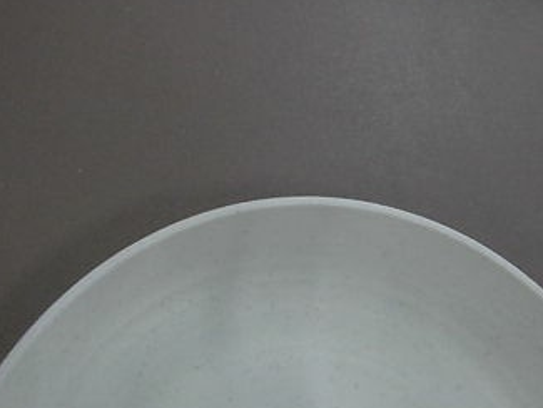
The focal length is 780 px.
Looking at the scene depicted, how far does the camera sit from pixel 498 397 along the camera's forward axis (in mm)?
240

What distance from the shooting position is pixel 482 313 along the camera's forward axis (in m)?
0.240

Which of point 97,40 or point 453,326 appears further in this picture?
point 97,40

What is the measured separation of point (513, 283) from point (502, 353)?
2.4 cm

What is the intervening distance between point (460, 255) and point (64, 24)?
6.09 inches

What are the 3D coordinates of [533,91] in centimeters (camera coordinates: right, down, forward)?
(10.0, -4.3, 29.2)

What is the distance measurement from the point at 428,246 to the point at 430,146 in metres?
0.053

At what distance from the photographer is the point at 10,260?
0.786ft

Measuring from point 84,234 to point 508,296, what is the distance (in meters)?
0.133

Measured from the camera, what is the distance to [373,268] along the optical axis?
0.241 meters

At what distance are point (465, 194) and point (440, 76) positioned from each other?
1.88 inches

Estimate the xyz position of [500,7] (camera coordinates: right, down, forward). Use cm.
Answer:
(9.1, -7.8, 30.3)

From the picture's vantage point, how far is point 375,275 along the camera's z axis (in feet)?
0.794

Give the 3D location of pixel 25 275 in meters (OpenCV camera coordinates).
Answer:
(-0.074, 0.021, 0.239)

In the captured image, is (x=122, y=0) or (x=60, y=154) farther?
(x=122, y=0)

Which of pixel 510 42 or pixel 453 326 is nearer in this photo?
pixel 453 326

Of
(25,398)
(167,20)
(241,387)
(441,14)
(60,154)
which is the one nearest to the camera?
(25,398)

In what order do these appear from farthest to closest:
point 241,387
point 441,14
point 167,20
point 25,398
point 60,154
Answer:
point 441,14 → point 167,20 → point 60,154 → point 241,387 → point 25,398

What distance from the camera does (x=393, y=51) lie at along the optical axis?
0.946ft

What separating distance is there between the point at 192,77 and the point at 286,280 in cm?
8.1

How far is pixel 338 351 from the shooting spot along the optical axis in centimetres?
24.0

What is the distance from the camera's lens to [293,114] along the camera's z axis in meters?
0.272

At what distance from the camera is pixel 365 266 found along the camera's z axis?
9.49 inches
